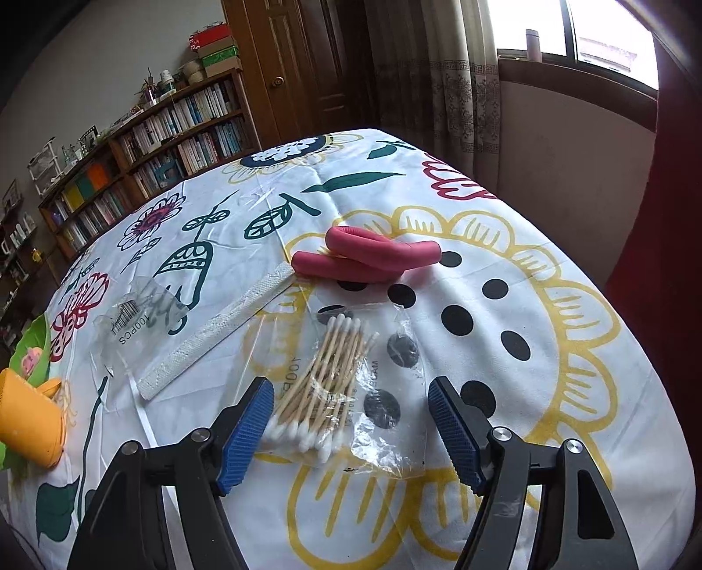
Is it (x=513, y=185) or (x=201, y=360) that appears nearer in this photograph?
(x=201, y=360)

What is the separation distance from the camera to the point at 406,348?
139 mm

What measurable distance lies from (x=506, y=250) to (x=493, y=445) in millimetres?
153

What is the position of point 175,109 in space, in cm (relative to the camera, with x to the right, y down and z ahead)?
(-97.4, -109.6, 92.7)

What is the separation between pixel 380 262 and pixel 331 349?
0.184 ft

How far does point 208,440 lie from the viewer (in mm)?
69

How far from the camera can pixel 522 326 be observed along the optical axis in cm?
13.2

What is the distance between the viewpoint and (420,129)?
118.0 centimetres

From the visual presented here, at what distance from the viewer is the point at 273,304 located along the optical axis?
0.564 ft

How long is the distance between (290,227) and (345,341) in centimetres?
13.3

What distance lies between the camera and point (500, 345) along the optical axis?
5.04 inches

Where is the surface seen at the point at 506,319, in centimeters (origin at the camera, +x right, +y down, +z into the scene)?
(8.8, 0.6, 13.7)

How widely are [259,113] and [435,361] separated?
1.74 m

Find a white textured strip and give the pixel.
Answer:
[215,325]

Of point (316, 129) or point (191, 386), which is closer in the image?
point (191, 386)

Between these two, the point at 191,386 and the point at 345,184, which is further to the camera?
the point at 345,184

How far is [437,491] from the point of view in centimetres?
9.1

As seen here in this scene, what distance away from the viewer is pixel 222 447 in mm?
67
